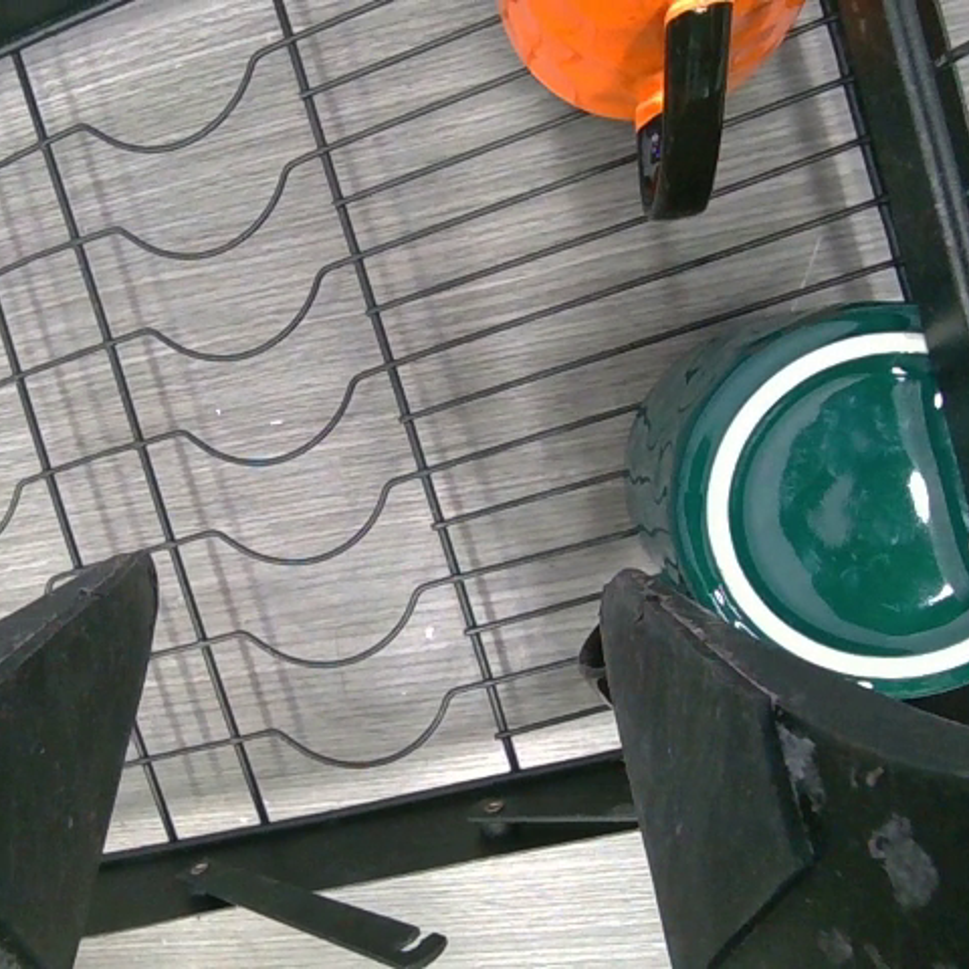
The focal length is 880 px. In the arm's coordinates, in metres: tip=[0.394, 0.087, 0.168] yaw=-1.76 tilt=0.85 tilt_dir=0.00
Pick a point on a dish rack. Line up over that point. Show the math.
Dish rack: at (103, 297)
Spot straight below the gripper: (466, 521)
Error right in the image ≈ -0.122 m
Error up in the image ≈ 0.073 m
Image right, in the arm's axes = (cos(yaw), sin(yaw)) = (cos(-1.76), sin(-1.76)) = (-0.188, -0.982)
Image up, in the arm's axes = (-sin(yaw), cos(yaw)) = (0.982, -0.188)
Move = error right × image right + error up × image up = -0.122 × (-0.188, -0.982) + 0.073 × (0.982, -0.188) = (0.095, 0.106) m
Goal = tip + move = (0.394, 0.087) + (0.095, 0.106) = (0.489, 0.193) m
Distance to move = √(0.095² + 0.106²) = 0.142 m
Lined up to begin with (within 0.02 m)? 0.142 ≥ 0.02, so no
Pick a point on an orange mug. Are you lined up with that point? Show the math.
Orange mug: at (638, 59)
Spot straight below the gripper: (466, 521)
Error right in the image ≈ 0.047 m
Error up in the image ≈ 0.119 m
Image right, in the arm's axes = (cos(yaw), sin(yaw)) = (cos(-1.76), sin(-1.76)) = (-0.188, -0.982)
Image up, in the arm's axes = (-sin(yaw), cos(yaw)) = (0.982, -0.188)
Move = error right × image right + error up × image up = 0.047 × (-0.188, -0.982) + 0.119 × (0.982, -0.188) = (0.108, -0.069) m
Goal = tip + move = (0.394, 0.087) + (0.108, -0.069) = (0.502, 0.018) m
Distance to move = √(0.108² + (-0.069)²) = 0.128 m
Lined up (within 0.02 m)? 0.128 ≥ 0.02, so no
